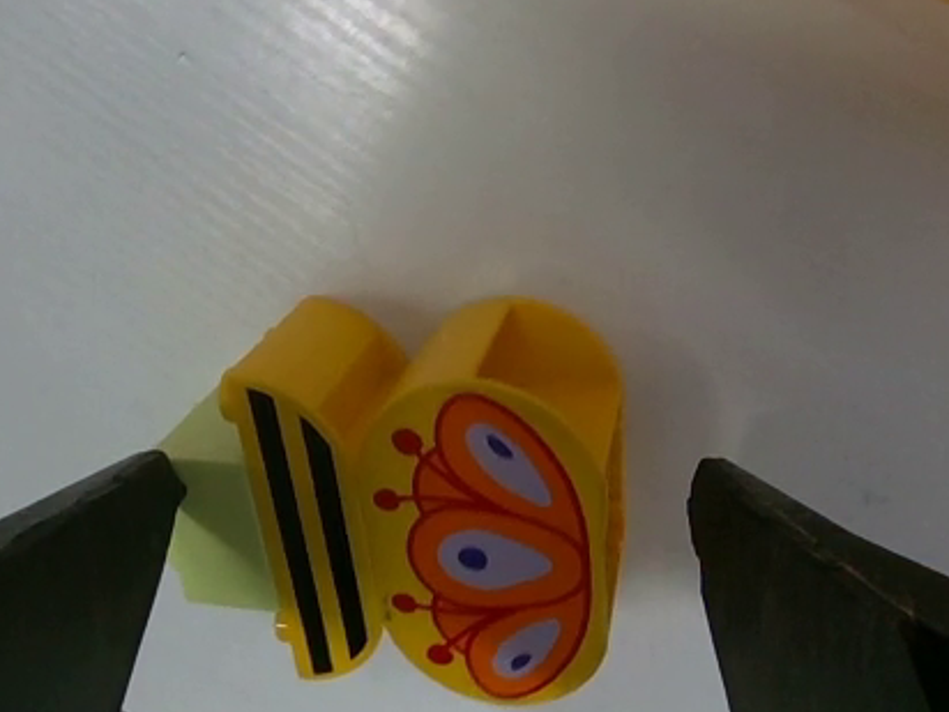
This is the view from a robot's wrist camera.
**Question:** From the tips of the fingers, how far is it to the pale green block at pixel (219, 558)? Roughly is fine. Answer in a sentence.
**Answer:** From the fingertips, the distance to the pale green block at pixel (219, 558) comes to 40 mm.

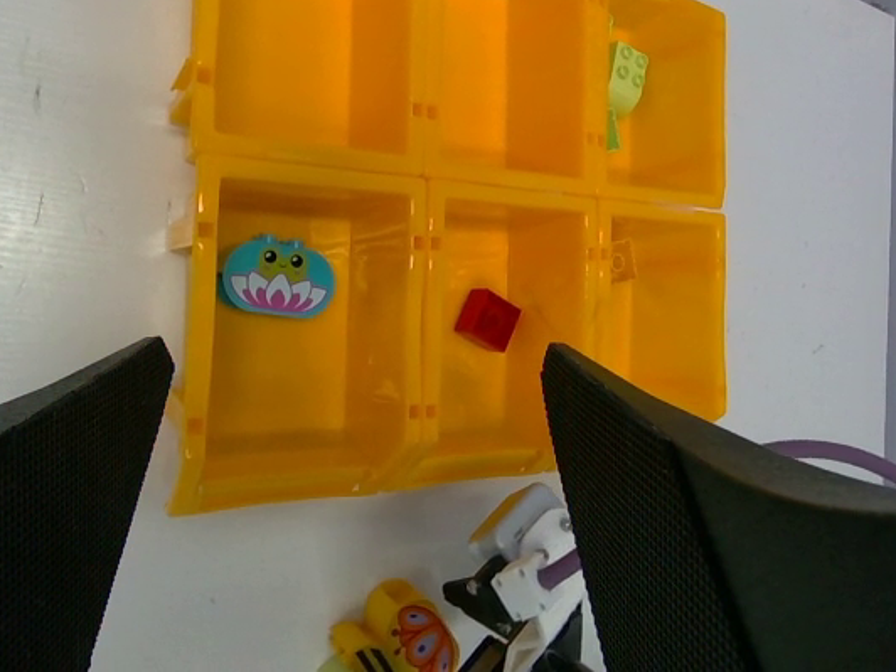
**Question:** From the tips of the fingers, how far is it to the red lego at pixel (487, 322)? Roughly is fine. Answer in a sentence.
**Answer:** From the fingertips, the distance to the red lego at pixel (487, 322) comes to 286 mm.

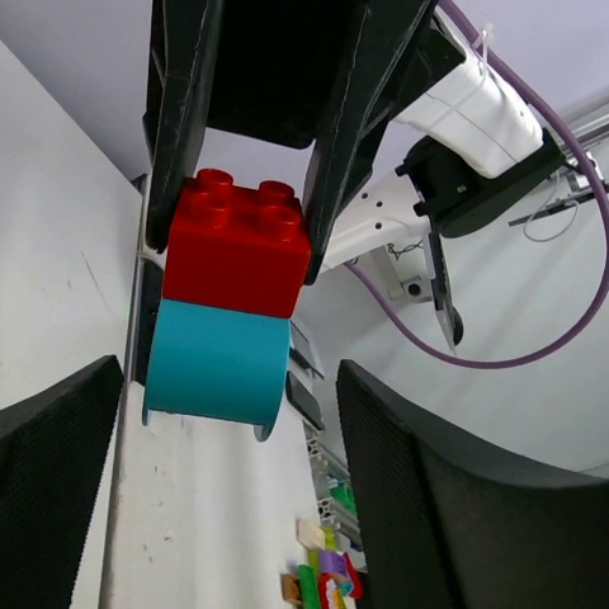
**Question:** From the tips of the fingers, how far is it to the red lego at pixel (239, 248)? Roughly is fine. Answer in a sentence.
**Answer:** From the fingertips, the distance to the red lego at pixel (239, 248) comes to 50 mm.

